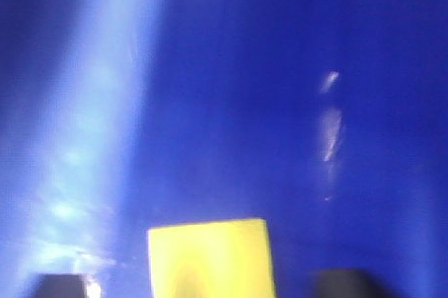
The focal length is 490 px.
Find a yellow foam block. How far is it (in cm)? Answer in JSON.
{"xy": [209, 267], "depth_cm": 23.6}
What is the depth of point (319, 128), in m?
0.342
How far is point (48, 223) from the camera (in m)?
0.303
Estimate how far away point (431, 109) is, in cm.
34.6
